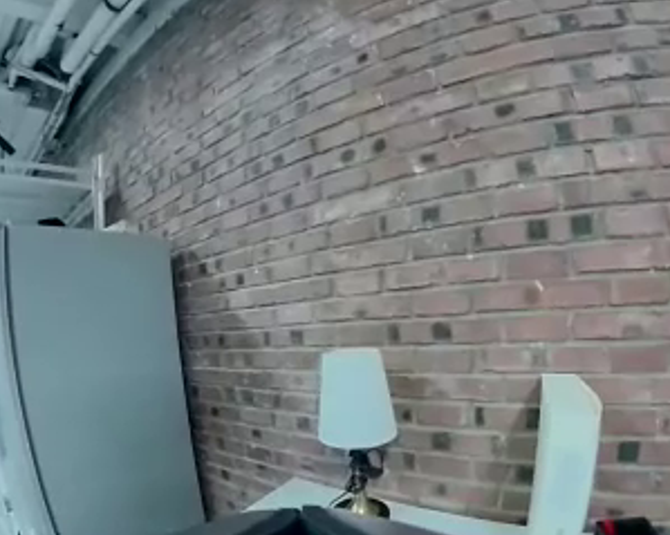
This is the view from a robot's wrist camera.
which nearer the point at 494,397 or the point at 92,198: point at 494,397
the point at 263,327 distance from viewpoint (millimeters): 916
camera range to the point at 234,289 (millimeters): 982
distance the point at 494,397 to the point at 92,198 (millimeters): 1685
